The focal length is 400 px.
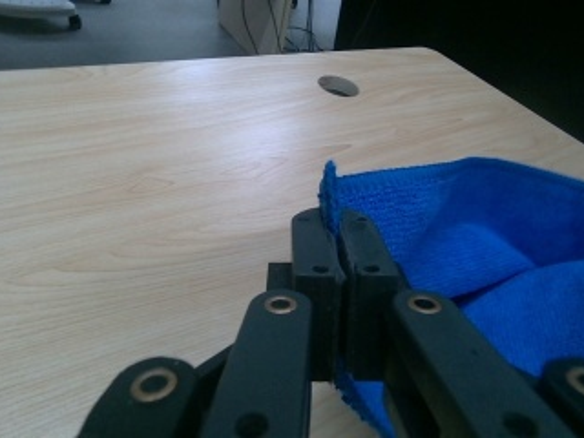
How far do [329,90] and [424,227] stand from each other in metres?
0.309

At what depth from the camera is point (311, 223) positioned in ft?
0.360

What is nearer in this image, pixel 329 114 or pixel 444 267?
pixel 444 267

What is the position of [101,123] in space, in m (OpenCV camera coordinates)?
(-0.157, -0.079, 0.324)

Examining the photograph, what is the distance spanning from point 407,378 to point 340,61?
50.4 centimetres

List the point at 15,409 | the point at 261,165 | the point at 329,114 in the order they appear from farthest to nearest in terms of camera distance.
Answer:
1. the point at 329,114
2. the point at 261,165
3. the point at 15,409

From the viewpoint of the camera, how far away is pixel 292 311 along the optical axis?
70 mm

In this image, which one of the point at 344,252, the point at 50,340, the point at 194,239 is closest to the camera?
the point at 344,252

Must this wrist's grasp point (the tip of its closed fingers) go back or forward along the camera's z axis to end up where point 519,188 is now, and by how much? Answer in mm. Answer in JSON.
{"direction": "forward", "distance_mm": 82}

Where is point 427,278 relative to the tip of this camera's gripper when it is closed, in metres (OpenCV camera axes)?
(0.052, 0.019, 0.064)

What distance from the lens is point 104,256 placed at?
23.6 centimetres

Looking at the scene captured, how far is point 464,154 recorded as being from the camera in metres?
0.410

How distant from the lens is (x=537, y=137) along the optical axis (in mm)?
474

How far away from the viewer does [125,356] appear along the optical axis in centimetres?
19.7

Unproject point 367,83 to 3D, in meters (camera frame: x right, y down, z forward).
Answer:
(0.092, -0.166, 0.483)

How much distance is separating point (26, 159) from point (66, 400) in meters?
0.181

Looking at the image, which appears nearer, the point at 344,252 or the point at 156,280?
the point at 344,252

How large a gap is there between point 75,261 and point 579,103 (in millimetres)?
1025

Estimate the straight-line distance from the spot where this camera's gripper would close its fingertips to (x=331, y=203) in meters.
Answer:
0.012

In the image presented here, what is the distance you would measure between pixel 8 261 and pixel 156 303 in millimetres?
87

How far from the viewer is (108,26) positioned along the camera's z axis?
5.600 ft

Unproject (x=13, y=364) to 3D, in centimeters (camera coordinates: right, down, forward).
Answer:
(-13.1, 6.8, 18.4)

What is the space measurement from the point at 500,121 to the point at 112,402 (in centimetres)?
53.2

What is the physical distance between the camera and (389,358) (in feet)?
0.249

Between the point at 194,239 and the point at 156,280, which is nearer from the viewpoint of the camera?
the point at 156,280

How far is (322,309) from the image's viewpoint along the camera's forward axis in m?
0.080

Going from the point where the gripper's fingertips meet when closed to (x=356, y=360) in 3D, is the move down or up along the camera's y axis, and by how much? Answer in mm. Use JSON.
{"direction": "down", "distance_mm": 21}
